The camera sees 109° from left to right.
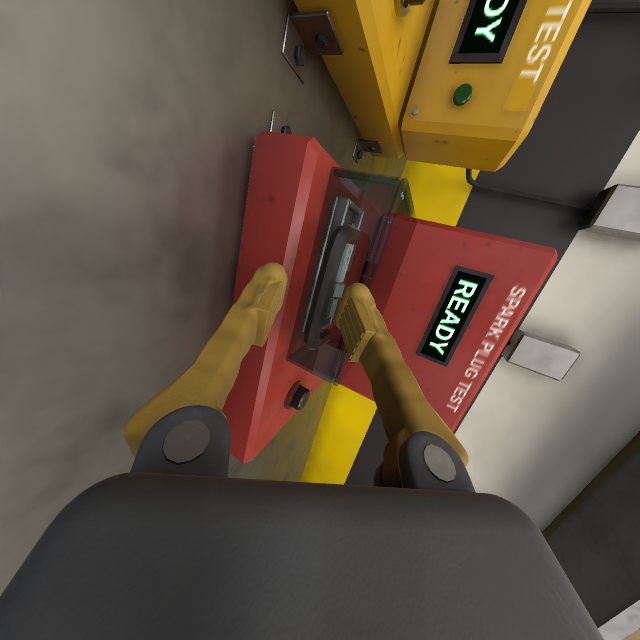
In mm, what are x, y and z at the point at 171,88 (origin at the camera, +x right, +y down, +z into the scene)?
(-65, -102, 100)

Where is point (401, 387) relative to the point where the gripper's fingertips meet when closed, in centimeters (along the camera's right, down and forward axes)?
(3.5, 3.9, -5.1)

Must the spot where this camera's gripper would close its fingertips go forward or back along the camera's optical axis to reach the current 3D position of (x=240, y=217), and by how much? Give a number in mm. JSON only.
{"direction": "forward", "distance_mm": 25}

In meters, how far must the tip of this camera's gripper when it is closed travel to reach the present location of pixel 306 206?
0.054

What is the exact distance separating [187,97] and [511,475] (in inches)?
34.40

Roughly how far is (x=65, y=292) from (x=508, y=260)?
1.134 feet

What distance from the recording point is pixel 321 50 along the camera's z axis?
152 mm

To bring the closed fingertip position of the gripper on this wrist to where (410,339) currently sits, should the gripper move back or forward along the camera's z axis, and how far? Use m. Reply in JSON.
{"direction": "forward", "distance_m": 0.169}

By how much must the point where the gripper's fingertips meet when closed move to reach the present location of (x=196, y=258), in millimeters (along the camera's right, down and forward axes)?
(-72, -24, 6)

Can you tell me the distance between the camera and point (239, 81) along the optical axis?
12.5 cm

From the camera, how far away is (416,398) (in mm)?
82

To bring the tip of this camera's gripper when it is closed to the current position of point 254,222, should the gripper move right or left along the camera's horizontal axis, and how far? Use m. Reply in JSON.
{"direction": "left", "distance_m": 0.038}

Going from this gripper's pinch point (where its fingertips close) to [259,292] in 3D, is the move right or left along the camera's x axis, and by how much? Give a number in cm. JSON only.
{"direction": "left", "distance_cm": 2.3}

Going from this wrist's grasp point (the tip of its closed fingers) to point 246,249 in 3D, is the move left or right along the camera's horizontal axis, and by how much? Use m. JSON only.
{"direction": "left", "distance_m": 0.046}

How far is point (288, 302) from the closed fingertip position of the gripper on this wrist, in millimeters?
32

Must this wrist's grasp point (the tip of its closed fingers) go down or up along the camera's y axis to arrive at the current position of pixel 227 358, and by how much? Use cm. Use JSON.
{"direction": "down", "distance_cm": 2.7}

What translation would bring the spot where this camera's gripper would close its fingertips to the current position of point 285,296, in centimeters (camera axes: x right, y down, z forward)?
(-1.9, -0.2, 2.1)

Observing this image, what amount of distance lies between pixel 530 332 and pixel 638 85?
0.434m

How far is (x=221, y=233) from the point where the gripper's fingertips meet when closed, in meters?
0.076

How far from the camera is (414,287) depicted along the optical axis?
28.8cm
